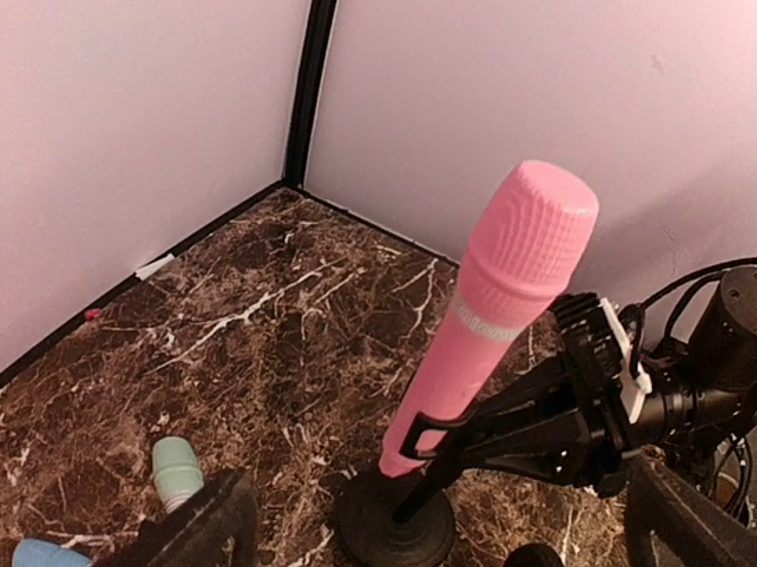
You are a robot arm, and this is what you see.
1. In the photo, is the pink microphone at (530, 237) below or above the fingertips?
above
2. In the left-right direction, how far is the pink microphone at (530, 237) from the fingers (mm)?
right: 32 millimetres
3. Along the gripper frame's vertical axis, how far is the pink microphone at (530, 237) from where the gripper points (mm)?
up: 23 millimetres
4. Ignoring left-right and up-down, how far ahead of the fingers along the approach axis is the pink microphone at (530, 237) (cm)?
around 9.0 centimetres
